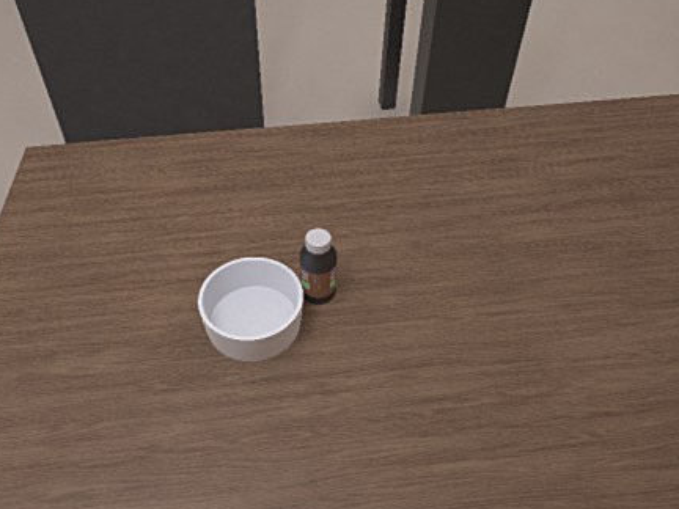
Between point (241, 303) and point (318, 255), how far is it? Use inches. 5.1 in
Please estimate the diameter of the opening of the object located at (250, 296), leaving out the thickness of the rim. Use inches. 4.6 in
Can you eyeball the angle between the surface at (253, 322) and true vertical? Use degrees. 90°
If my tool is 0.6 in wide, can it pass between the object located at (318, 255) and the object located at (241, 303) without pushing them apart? no
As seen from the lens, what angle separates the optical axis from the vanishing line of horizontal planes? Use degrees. 47°
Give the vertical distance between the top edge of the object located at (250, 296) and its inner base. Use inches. 1.9 in
